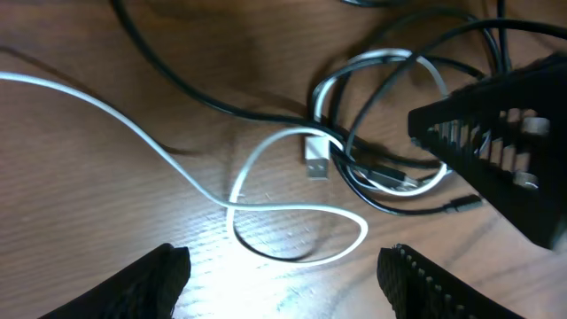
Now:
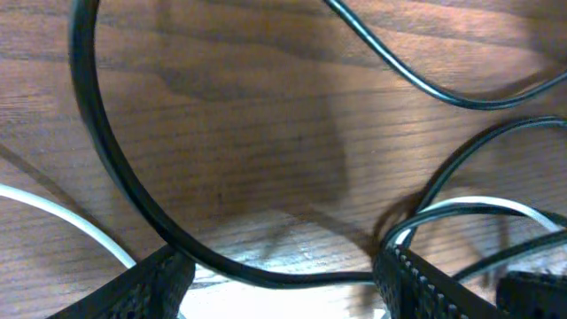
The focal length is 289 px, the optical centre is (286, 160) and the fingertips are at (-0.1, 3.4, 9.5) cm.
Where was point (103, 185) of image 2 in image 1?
[114, 83]
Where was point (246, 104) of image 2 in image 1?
[209, 21]
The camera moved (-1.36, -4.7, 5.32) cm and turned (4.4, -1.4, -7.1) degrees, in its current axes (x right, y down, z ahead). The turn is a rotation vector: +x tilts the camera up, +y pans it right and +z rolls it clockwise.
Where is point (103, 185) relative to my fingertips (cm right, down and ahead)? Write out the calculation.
Match in image 1: (114, 83)
Lens distortion: small
Without the rotation = (114, 83) rotated by (-4.4, 1.4, 7.1) degrees = (136, 88)
Shift in y = 88 - 185 = -97 px
Pixels from centre = 88 - 160 = -72 px
Depth = (focal length * move down - pixels from centre * move ahead) / shift = (289 * (-4.7) - (-72) * 5.32) / (-97) = (-1358.3 - (-383.04)) / (-97) = -975.26 / (-97) = 10.1 cm
Right of the camera = (x - centre x) * depth / focal length = (103 - 286) * 10.1 / 289 = -6.4 cm
Down from the camera = (y - centre y) * depth / focal length = (185 - 160) * 10.1 / 289 = 0.9 cm
From the fingertips = (right, down, depth) - fingertips = (-6.4, 0.9, 10.1) - (-0.1, 3.4, 9.5) = (-6.3, -2.5, 0.6) cm
Between the fingers? no
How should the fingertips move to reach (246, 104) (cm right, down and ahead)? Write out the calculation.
Match in image 1: (209, 21)
Lens distortion: small
Without the rotation = (209, 21) rotated by (-4.4, 1.4, 7.1) degrees = (235, 40)
Shift in y = 40 - 104 = -64 px
Pixels from centre = 40 - 160 = -120 px
Depth = (focal length * move down - pixels from centre * move ahead) / shift = (289 * (-4.7) - (-120) * 5.32) / (-64) = (-1358.3 - (-638.4)) / (-64) = -719.9 / (-64) = 11.2 cm
Right of the camera = (x - centre x) * depth / focal length = (246 - 286) * 11.2 / 289 = -1.6 cm
Down from the camera = (y - centre y) * depth / focal length = (104 - 160) * 11.2 / 289 = -2.2 cm
From the fingertips = (right, down, depth) - fingertips = (-1.6, -2.2, 11.2) - (-0.1, 3.4, 9.5) = (-1.5, -5.6, 1.7) cm
Between the fingers? no
